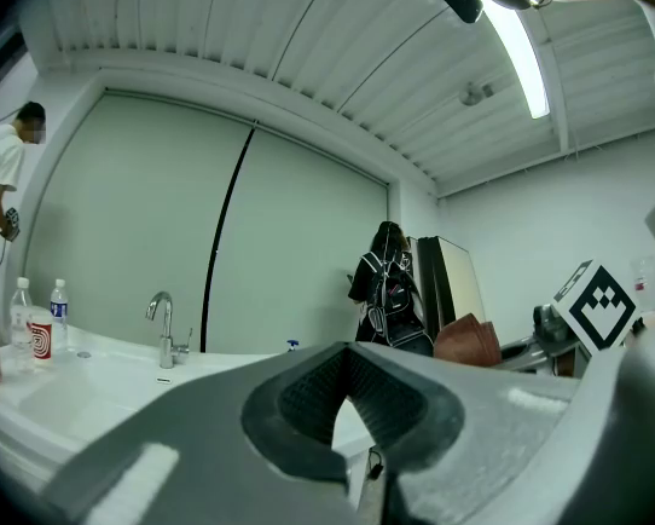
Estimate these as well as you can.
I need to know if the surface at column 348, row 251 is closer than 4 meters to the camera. yes
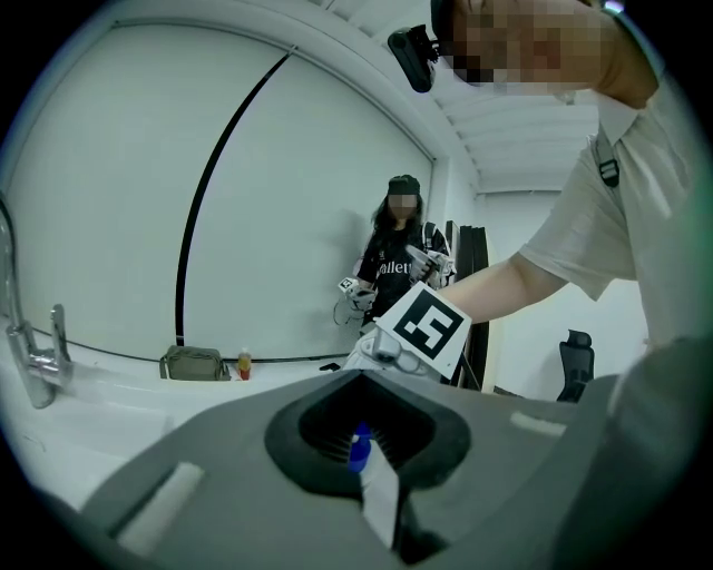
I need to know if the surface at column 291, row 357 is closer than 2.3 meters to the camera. yes
